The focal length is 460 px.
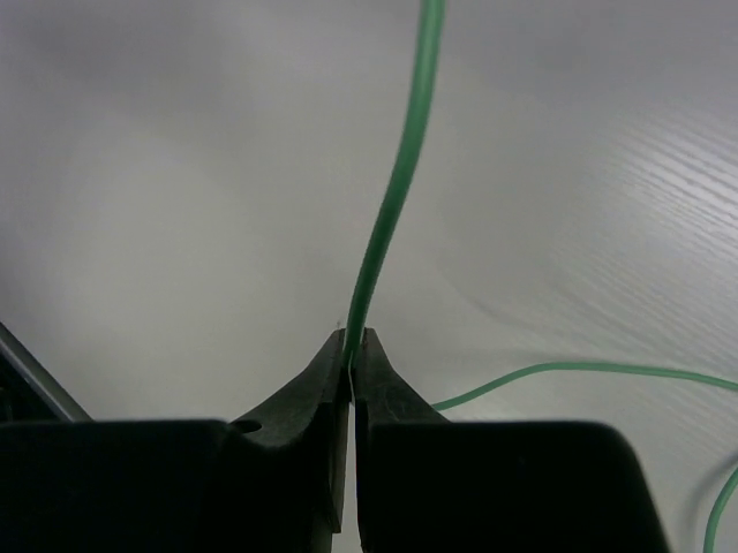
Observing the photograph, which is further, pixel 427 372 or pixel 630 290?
pixel 427 372

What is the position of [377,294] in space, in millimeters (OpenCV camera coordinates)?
(4, 8, 256)

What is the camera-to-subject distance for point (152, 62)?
1.028ft

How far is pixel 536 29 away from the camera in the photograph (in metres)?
0.22

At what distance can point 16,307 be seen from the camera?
38.6cm

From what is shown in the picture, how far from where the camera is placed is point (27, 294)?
0.38m

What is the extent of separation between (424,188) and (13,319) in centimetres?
37.7

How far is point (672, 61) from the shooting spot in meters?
0.20

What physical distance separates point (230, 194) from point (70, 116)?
0.17 meters

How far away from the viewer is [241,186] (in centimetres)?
28.8

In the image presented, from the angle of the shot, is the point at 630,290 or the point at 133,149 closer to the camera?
the point at 630,290

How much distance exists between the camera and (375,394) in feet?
0.29

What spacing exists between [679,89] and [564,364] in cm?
13.3

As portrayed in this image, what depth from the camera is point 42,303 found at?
373 mm

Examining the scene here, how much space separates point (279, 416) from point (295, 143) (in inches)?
8.74

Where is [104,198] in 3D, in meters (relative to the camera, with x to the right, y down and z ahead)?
(-0.200, -0.061, 0.338)

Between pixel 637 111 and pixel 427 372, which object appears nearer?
pixel 637 111
